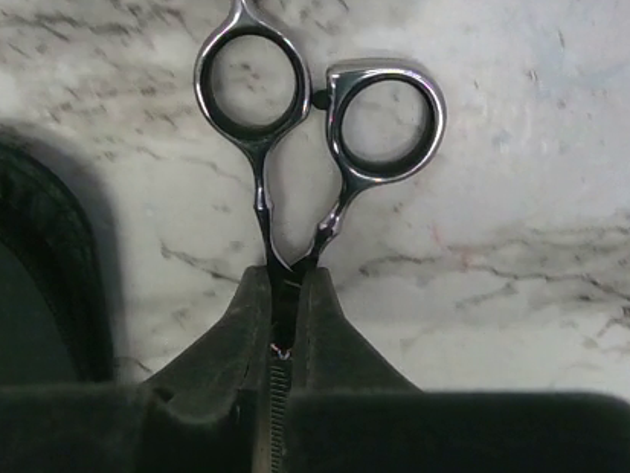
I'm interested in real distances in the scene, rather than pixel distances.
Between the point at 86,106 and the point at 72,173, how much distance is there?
0.057ft

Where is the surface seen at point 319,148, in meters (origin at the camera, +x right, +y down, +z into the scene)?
(0.001, -0.020, 0.136)

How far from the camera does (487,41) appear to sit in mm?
123

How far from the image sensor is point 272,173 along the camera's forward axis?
139 millimetres

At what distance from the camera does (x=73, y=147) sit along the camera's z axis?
0.448ft

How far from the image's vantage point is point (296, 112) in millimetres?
128

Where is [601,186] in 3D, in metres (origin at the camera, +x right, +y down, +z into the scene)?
(0.067, -0.012, 0.139)

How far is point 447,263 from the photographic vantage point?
0.150 meters

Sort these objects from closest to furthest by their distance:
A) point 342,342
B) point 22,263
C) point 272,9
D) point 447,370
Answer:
1. point 342,342
2. point 272,9
3. point 22,263
4. point 447,370

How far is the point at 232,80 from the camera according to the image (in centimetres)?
12.8

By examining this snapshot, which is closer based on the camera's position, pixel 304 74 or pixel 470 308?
pixel 304 74

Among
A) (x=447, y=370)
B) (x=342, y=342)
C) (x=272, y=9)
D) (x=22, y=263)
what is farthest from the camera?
(x=447, y=370)

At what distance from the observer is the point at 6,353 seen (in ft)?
0.520

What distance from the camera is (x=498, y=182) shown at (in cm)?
13.9

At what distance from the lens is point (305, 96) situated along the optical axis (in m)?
0.127

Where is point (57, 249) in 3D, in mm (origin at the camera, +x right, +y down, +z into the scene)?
(-62, 3, 144)

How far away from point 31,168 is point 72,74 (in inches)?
0.96

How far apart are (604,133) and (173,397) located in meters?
0.110

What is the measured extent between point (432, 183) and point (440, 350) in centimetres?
5.0

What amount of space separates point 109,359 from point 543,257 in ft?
0.387

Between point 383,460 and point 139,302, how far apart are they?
13.6 centimetres

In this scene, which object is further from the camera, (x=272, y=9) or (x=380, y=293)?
(x=380, y=293)

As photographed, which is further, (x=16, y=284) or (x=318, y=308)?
(x=16, y=284)
